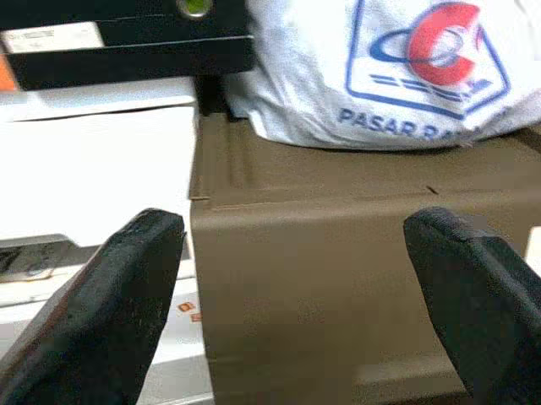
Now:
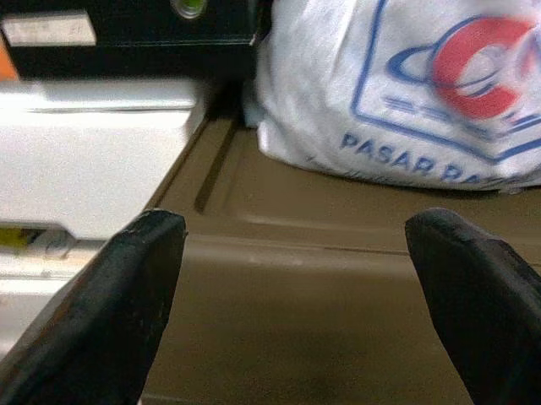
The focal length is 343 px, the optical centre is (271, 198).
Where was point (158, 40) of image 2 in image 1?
[164, 38]
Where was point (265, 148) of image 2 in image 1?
[263, 132]
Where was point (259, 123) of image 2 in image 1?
[252, 111]
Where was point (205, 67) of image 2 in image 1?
[208, 61]
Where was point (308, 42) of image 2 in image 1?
[300, 33]
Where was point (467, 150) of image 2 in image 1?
[441, 112]
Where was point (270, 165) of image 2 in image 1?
[271, 148]
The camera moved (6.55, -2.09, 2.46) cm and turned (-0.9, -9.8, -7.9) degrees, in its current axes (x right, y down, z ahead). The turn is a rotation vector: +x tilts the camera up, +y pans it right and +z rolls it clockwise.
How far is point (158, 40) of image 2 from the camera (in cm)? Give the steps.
Match in image 1: (164, 38)
Lens distortion: small
With the camera's turn undone = (164, 38) rotated by (0.9, 9.8, 7.9) degrees = (247, 28)
Parallax in x = 247 - 158 = 89 px
Pixels from centre = 247 - 271 = -24 px
Depth = (focal length * move right - pixels from centre * move ahead) / parallax = (343 * 6.55 - (-24) * 2.46) / 89 = (2246.65 - (-59.04)) / 89 = 2305.69 / 89 = 25.9 cm
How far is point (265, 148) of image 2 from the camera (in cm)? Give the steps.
Match in image 1: (263, 132)
Lens distortion: small
With the camera's turn undone = (263, 132) rotated by (0.9, 9.8, 7.9) degrees = (332, 129)
Parallax in x = 332 - 265 = 67 px
Pixels from centre = 332 - 271 = 61 px
Depth = (focal length * move right - pixels from centre * move ahead) / parallax = (343 * 6.55 - 61 * 2.46) / 67 = (2246.65 - 150.06) / 67 = 2096.59 / 67 = 31.3 cm
